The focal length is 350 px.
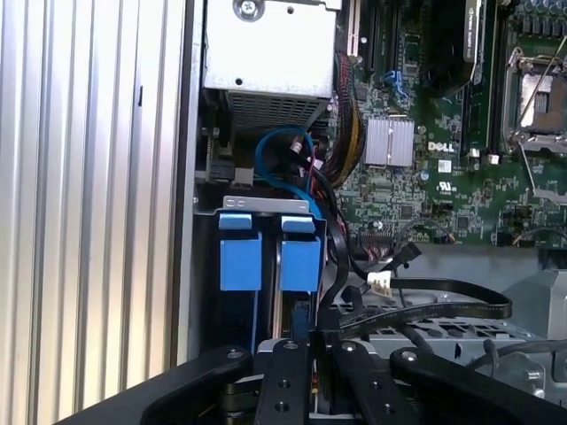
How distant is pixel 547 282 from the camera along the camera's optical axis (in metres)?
0.264

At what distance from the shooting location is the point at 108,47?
1.037 feet

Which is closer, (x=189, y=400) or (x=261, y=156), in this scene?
(x=189, y=400)

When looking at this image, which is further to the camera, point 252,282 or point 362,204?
point 362,204

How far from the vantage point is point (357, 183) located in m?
0.322

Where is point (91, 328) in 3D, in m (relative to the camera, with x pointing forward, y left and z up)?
(0.321, 0.178, -0.104)

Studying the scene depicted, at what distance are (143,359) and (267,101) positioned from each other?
274 millimetres

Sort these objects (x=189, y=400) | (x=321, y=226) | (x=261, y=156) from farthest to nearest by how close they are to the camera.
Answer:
(x=261, y=156) > (x=321, y=226) > (x=189, y=400)

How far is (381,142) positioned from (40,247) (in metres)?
0.322

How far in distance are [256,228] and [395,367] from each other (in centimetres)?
10.0

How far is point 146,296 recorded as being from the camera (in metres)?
0.327

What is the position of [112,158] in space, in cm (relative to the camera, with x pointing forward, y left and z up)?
(32.0, 15.7, 5.3)

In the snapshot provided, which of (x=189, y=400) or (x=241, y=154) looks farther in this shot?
(x=241, y=154)

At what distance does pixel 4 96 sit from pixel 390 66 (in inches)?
13.52

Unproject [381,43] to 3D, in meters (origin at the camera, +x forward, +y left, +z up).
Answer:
(0.317, -0.089, 0.157)

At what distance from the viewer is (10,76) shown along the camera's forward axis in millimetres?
306

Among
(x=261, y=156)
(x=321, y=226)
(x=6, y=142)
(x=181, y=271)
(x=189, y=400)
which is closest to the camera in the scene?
(x=189, y=400)

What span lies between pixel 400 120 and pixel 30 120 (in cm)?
33.2

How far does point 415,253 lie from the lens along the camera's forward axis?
0.301m

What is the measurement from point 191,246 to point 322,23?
4.90 inches

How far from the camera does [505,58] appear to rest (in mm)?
329

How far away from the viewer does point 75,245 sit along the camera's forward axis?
1.041ft

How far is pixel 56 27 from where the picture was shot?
31.0 cm
